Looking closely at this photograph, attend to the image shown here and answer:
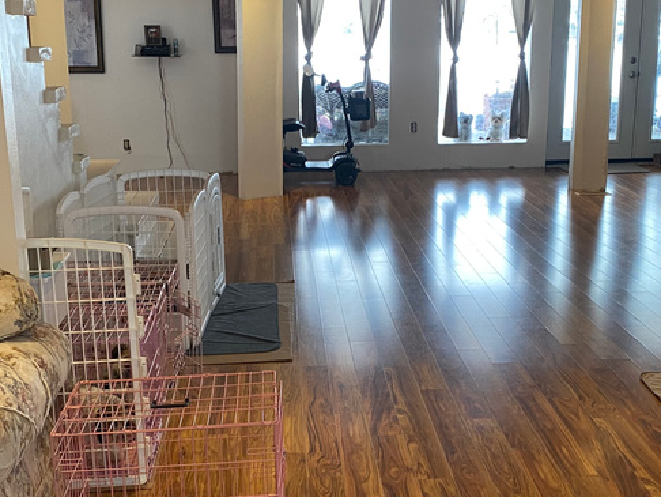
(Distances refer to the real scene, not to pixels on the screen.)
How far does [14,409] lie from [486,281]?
3879 millimetres

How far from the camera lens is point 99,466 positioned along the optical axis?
11.0 feet

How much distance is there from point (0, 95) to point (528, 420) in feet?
7.41

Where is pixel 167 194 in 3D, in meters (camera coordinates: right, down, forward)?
(-0.91, -0.30, 5.68)

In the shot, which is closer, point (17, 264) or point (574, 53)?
point (17, 264)

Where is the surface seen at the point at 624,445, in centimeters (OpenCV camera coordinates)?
(108, 72, 366)

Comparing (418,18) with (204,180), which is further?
(418,18)

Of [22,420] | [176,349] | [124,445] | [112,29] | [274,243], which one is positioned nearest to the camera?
[22,420]

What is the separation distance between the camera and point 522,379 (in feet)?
14.2

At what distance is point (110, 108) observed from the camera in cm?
932

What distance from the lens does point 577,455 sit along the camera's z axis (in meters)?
3.59

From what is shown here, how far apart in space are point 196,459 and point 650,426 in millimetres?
1723

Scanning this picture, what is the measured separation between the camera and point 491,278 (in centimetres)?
601

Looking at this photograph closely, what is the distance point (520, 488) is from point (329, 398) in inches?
40.9

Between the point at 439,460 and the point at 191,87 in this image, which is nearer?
the point at 439,460

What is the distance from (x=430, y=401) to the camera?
13.5 feet

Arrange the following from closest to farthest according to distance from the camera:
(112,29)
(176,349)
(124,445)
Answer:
(124,445) < (176,349) < (112,29)

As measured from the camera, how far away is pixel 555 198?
8.53 metres

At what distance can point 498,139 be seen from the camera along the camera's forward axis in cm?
1001

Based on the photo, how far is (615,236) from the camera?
7.09 m

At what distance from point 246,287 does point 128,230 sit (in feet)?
4.67

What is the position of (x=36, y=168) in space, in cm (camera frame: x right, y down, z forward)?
(-109, -30, 374)

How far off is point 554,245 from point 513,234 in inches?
16.2
